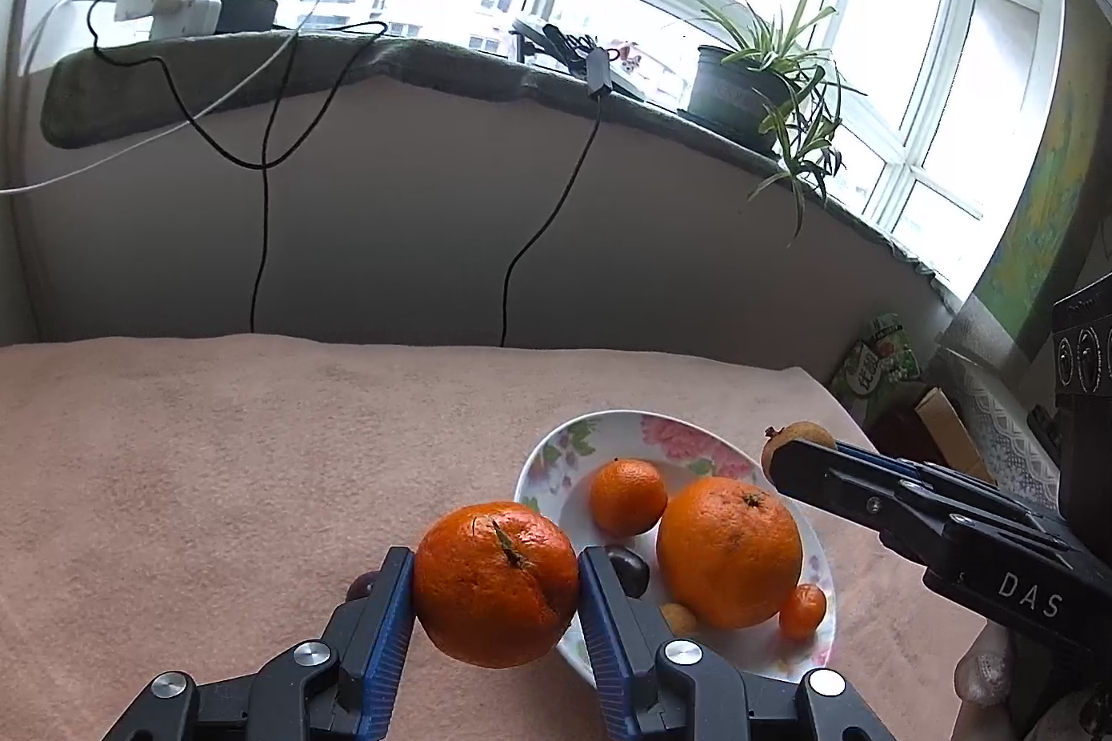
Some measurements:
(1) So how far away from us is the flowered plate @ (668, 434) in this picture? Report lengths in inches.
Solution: 10.7 inches
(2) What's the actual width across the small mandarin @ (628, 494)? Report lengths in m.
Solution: 0.038 metres
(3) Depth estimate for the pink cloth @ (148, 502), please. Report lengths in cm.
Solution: 18.4 centimetres
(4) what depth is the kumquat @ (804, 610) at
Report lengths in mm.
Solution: 184 millimetres
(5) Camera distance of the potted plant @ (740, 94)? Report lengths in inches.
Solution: 16.5 inches
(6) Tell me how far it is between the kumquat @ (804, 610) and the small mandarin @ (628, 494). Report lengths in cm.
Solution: 10.4 centimetres
